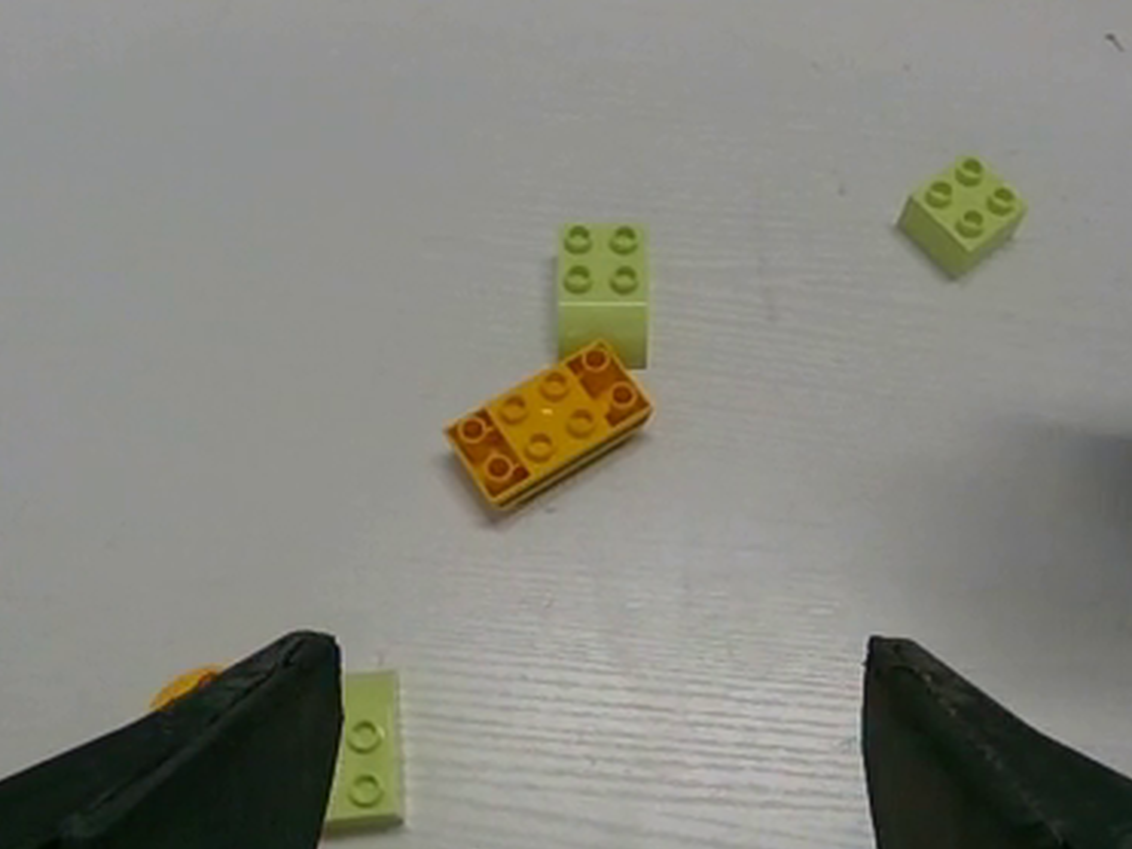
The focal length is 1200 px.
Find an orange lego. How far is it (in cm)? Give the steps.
Pixel: (578, 407)
Edges: (470, 472), (631, 378)
Size in pixels = √((631 - 470)² + (472 - 378)²) = 186 px
Real size ≈ 6.2 cm
Depth = focal length · real size / size in pixels = 1200 · 6.2 / 186 = 40.0 cm
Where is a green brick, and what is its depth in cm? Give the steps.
Pixel: (605, 258)
Edges: (556, 296), (648, 296)
Size in pixels = 648 - 556 = 92 px
Real size ≈ 3.2 cm
Depth = focal length · real size / size in pixels = 1200 · 3.2 / 92 = 41.7 cm
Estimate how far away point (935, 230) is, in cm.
43.5
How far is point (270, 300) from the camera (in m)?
0.430
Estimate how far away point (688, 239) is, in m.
0.446
